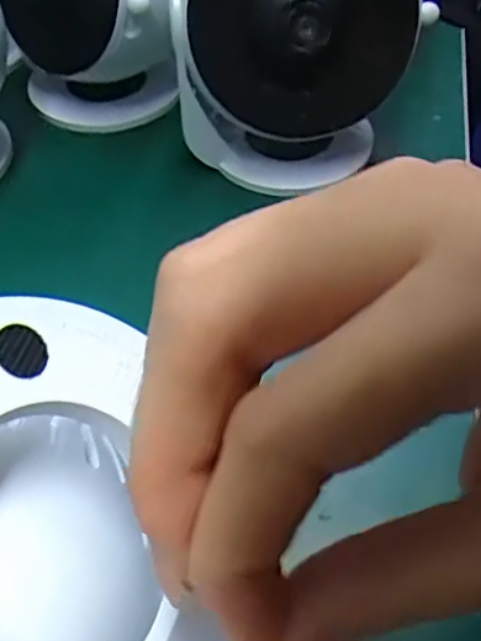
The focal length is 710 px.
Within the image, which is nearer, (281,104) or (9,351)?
(9,351)

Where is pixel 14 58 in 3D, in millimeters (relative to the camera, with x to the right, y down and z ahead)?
(-120, -139, 374)

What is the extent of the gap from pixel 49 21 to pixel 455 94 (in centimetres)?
21.8

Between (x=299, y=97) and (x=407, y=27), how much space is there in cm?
5.4

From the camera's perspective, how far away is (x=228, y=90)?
0.300 meters

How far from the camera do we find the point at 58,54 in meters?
0.349

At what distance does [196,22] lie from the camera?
0.285 metres

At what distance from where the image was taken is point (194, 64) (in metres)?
0.299

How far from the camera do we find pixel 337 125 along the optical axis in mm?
313

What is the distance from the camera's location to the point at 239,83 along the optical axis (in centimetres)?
29.7

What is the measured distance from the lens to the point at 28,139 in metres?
0.379

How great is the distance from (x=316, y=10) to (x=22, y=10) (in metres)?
0.163

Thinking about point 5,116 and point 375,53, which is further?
point 5,116

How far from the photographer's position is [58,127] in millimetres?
377

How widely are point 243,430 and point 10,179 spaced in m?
0.324

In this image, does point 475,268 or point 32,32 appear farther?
point 32,32

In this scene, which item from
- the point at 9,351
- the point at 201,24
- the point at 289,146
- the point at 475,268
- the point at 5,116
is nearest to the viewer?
the point at 475,268

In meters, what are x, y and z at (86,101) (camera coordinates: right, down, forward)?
(-0.082, -0.117, 0.377)

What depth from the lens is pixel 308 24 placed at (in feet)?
0.919

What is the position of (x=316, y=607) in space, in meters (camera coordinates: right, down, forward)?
(0.011, 0.040, 0.102)

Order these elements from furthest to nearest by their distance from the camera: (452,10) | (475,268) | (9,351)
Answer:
(452,10)
(9,351)
(475,268)

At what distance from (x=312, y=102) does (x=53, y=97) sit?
0.156 meters

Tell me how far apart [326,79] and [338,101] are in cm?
1.3
